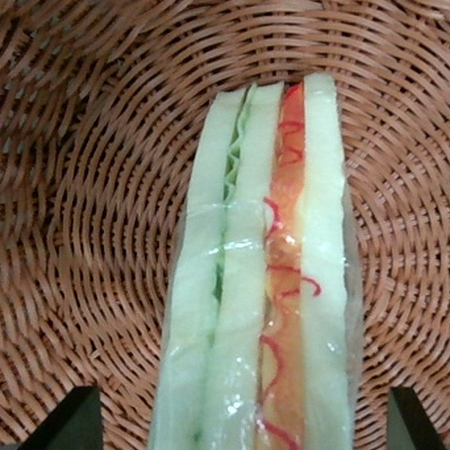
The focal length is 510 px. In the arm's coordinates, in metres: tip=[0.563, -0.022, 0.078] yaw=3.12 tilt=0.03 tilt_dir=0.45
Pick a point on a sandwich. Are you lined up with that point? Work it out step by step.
Sandwich: pixel (263, 305)
Going straight down, the gripper lands at: (248, 396)
Error right in the image ≈ 0.007 m
Error up in the image ≈ 0.037 m
Image right, in the arm's axes = (cos(yaw), sin(yaw)) = (cos(3.12), sin(3.12)) = (-1.000, 0.022)
Image up, in the arm's axes = (-sin(yaw), cos(yaw)) = (-0.022, -1.000)
Move = error right · image right + error up · image up = 0.007 · (-1.000, 0.022) + 0.037 · (-0.022, -1.000) = (-0.008, -0.037) m
Target = tip + move = (0.563, -0.022) + (-0.008, -0.037) = (0.555, -0.059) m
Length of the move = √((-0.008)² + (-0.037)²) = 0.038 m
Lined up (within 0.02 m)? 0.038 ≥ 0.02, so no
